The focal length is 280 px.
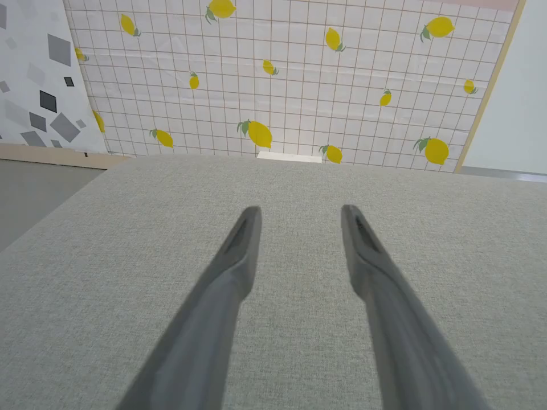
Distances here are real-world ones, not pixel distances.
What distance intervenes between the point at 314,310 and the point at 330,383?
0.162 feet

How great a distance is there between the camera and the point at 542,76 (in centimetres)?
85.2

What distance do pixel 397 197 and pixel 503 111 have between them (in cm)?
97.2

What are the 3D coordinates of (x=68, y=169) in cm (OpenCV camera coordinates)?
(-80.9, -14.0, 112.0)

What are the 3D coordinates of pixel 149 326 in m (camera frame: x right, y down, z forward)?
(-0.088, 0.086, 0.204)

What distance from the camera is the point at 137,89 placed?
0.903 metres

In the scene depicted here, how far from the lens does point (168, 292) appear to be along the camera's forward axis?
22.6 cm

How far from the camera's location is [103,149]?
106.0 centimetres

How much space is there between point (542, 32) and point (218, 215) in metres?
1.185

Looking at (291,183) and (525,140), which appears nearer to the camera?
(291,183)

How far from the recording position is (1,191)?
1009mm

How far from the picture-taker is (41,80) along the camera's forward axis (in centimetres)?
93.0

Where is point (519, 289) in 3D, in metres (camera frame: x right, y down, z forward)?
(0.210, 0.073, 0.220)

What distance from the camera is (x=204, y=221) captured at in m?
0.297

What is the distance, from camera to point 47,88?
943 mm

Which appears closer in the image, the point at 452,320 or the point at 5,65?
the point at 452,320

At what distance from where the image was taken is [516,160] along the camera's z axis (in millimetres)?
1029

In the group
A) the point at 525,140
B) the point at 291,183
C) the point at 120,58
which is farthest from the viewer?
the point at 525,140

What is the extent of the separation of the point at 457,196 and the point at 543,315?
17.8 cm

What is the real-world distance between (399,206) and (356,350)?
0.190 meters

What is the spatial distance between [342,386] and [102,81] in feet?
3.533

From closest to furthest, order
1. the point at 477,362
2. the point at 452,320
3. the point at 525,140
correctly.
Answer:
the point at 477,362 → the point at 452,320 → the point at 525,140
